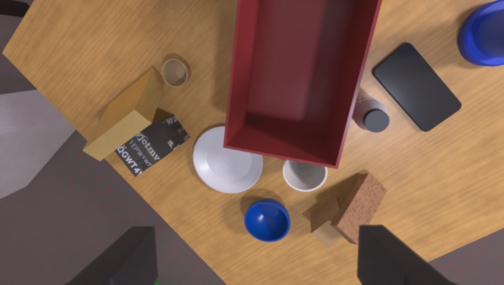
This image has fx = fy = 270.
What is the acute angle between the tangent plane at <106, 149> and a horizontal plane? 27°
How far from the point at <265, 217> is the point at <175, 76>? 33 centimetres
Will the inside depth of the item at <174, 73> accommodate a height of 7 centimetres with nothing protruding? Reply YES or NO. NO
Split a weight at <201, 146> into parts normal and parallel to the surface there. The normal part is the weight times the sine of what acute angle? 62°
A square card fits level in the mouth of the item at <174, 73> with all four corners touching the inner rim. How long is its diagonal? 4 centimetres
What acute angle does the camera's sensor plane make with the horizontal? 21°
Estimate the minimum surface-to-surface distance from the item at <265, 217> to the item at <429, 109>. 27 centimetres
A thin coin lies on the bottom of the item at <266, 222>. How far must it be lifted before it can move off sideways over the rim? 4 centimetres
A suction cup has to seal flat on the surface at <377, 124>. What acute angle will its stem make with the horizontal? 90°
